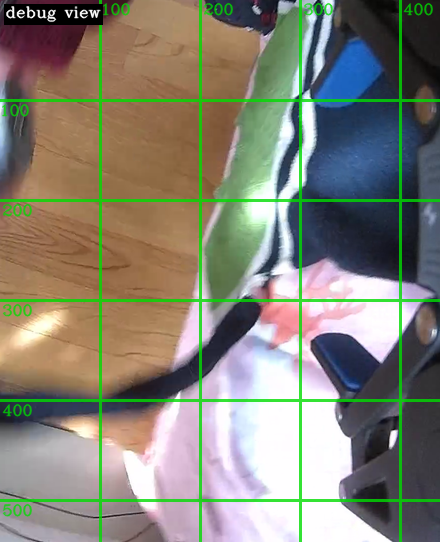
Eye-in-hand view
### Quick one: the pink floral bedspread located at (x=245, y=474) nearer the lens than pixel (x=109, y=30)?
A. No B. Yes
B

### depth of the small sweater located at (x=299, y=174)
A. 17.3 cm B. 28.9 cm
B

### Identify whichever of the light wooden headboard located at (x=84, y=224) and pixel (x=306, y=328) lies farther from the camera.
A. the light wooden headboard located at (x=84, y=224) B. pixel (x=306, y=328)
A

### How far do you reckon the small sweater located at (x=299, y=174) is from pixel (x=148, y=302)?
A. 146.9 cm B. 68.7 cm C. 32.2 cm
C

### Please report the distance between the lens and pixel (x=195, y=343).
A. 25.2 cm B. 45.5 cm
B

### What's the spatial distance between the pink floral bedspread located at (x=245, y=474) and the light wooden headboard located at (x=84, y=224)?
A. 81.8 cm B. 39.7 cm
B

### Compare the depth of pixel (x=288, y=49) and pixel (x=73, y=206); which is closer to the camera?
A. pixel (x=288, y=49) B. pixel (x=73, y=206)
A

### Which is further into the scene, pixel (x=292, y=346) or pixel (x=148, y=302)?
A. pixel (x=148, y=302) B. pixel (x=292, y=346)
A

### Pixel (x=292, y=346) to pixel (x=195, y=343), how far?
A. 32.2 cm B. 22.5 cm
B

